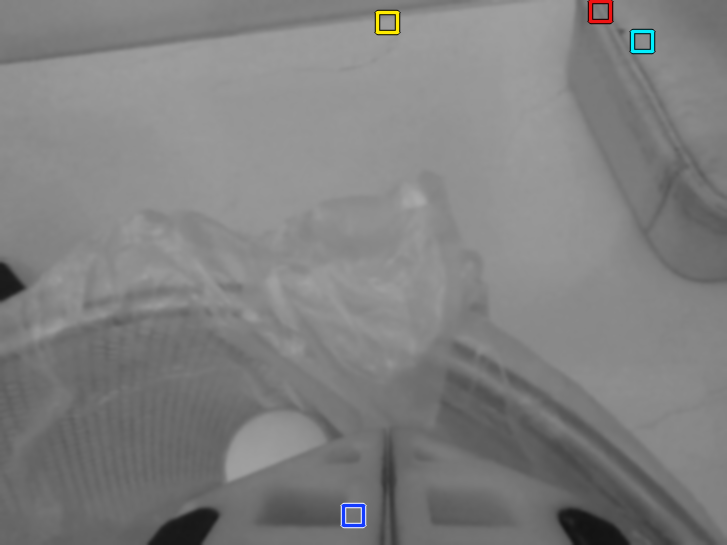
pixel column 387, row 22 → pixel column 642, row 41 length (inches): 11
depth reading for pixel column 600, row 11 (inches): 14
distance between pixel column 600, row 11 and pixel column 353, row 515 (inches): 16
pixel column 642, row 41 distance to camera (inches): 13
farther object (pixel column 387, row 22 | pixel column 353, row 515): pixel column 387, row 22
